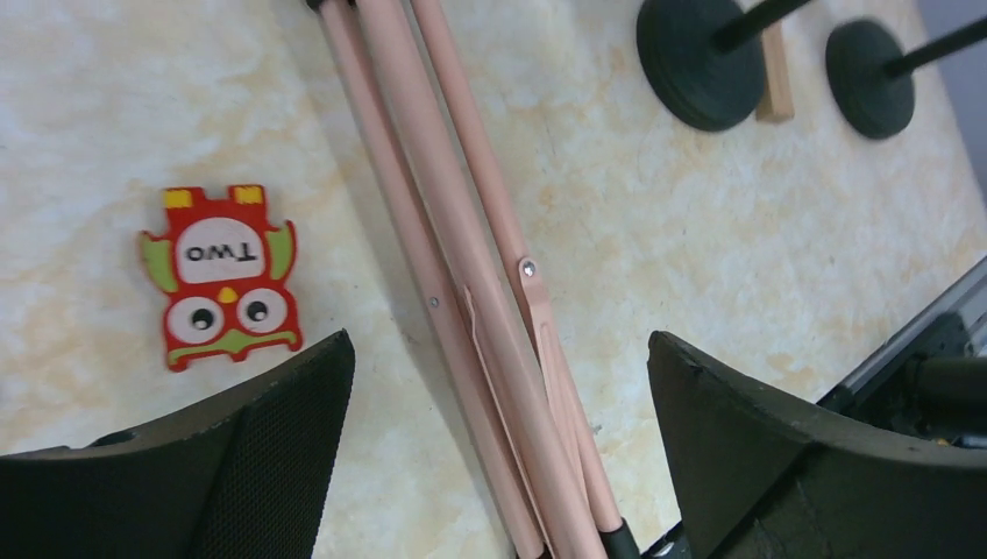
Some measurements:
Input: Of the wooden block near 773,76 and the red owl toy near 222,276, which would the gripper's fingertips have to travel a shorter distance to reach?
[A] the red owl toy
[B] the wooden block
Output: [A] the red owl toy
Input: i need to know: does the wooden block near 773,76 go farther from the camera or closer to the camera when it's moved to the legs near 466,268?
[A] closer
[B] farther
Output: [A] closer
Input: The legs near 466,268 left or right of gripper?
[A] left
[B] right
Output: [A] left
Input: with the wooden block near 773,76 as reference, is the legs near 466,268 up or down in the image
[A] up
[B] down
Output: [B] down
